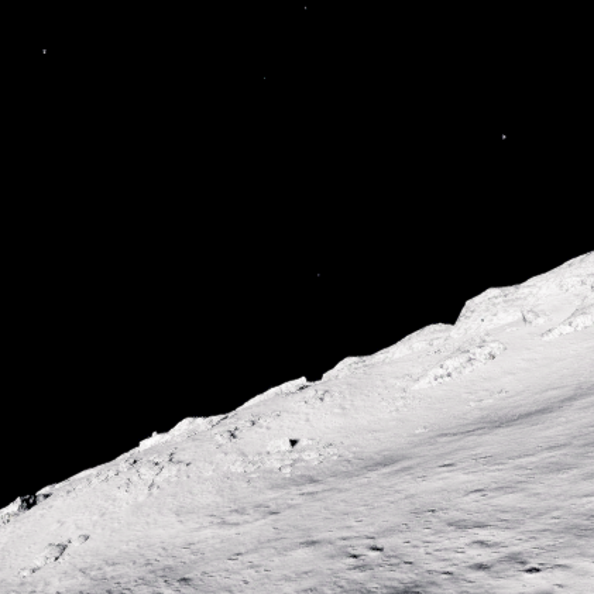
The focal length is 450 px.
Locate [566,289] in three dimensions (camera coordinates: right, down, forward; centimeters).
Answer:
(3711, -58, 6547)

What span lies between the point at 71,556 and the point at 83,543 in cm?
180

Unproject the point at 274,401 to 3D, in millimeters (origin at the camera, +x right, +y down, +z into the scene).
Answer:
(-3337, 14728, 61661)

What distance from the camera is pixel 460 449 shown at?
30.6 m

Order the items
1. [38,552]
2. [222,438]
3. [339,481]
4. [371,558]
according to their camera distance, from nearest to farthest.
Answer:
[371,558] → [339,481] → [38,552] → [222,438]

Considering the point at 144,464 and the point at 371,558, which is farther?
the point at 144,464

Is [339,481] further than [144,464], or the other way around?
[144,464]

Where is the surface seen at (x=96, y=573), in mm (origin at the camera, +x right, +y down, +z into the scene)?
(-13397, 18543, 28605)

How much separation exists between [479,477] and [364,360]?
4868 centimetres

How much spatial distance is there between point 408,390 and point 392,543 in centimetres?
3520

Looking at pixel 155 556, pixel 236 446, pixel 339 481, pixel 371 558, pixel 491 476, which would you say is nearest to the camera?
pixel 371 558

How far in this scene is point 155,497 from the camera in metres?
40.5

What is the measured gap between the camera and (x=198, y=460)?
152ft

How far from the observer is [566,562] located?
14384 mm

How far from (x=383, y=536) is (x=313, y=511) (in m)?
7.61

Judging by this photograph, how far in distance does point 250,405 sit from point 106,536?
1234 inches

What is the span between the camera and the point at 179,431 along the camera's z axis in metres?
65.8

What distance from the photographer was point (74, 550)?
34.6 meters

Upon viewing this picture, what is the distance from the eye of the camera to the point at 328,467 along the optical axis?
37556 mm

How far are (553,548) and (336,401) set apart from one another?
4053 centimetres

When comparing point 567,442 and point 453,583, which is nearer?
point 453,583

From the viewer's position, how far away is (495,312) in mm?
67801

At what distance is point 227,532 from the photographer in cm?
2810
